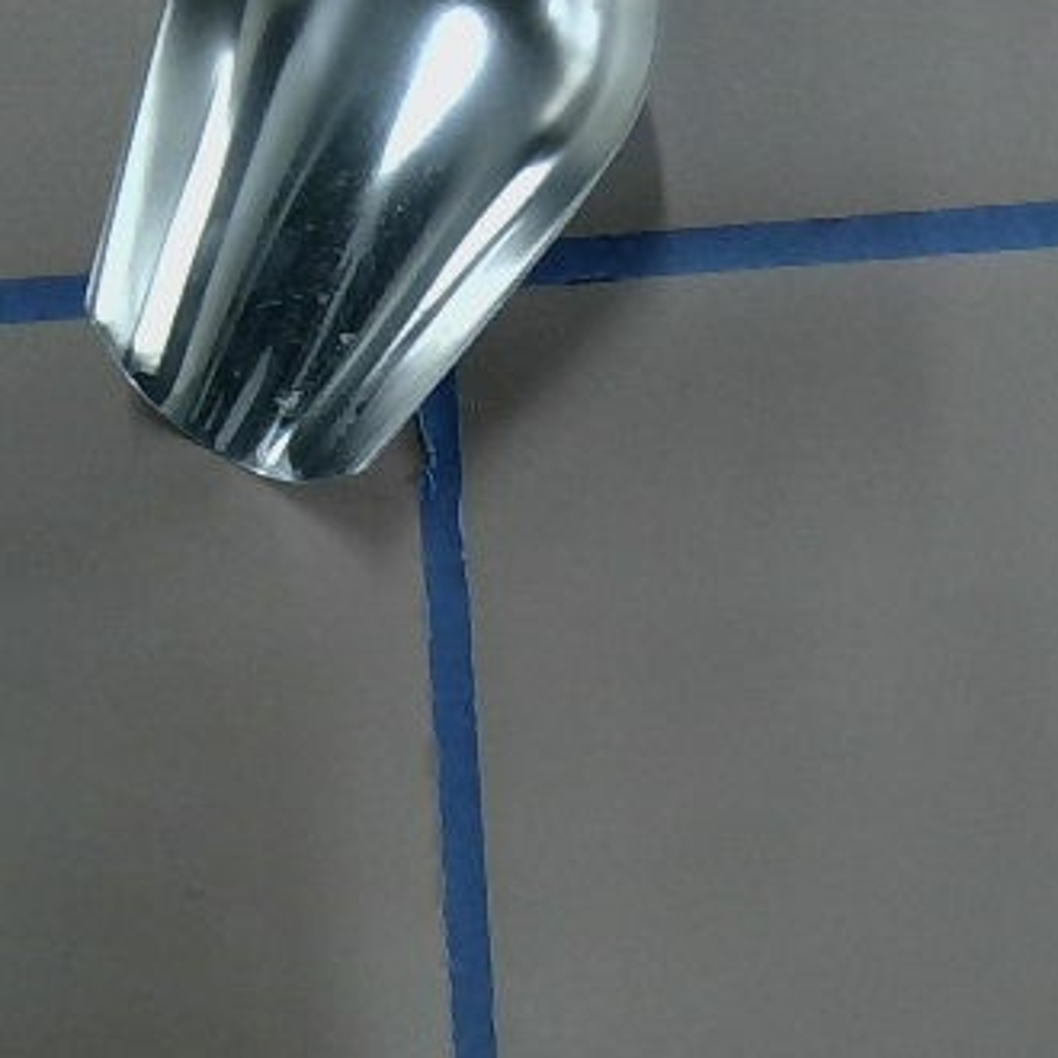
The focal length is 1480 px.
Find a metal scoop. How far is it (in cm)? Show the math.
Location: (402, 68)
Edge pixels: (145, 94), (572, 213)
Apparent size = √((572 - 145)² + (213 - 94)²) = 443 px
Actual size ≈ 9.3 cm
Distance = focal length · actual size / apparent size = 1480 · 9.3 / 443 = 31.1 cm
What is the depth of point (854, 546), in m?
0.334
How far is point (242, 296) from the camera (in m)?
0.322
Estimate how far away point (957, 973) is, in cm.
33.8
